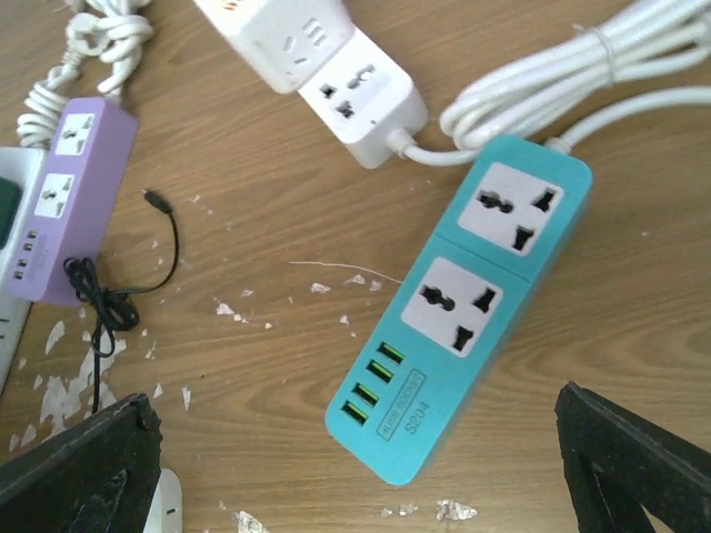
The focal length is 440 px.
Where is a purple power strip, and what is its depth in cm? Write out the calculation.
Pixel: (80, 177)
Opposite edges: (40, 301), (106, 100)
Apparent size = √((106 − 40)² + (301 − 100)²) = 212 px
True size ≈ 15.3 cm
Depth = focal length × true size / apparent size = 440 × 15.3 / 212 = 31.8 cm
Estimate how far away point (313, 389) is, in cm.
23.7
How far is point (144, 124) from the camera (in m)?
0.344
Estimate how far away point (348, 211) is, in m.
0.253
